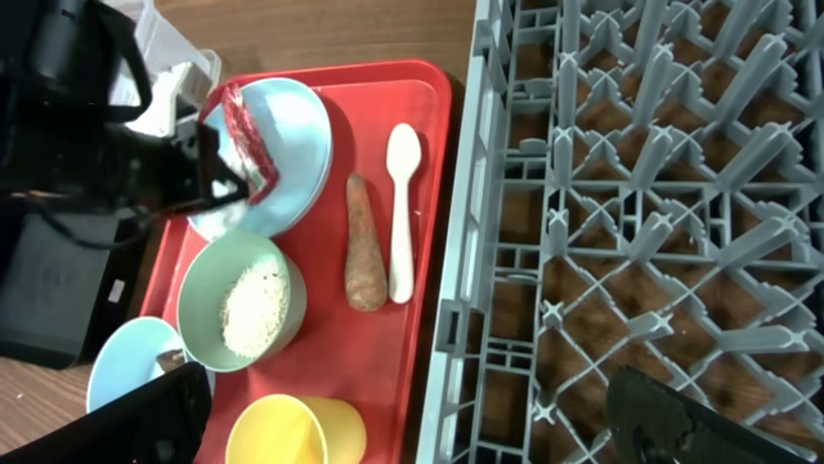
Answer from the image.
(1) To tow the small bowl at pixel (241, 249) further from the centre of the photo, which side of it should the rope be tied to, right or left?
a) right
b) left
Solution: b
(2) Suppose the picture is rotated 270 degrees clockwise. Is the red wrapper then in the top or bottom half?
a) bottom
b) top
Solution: a
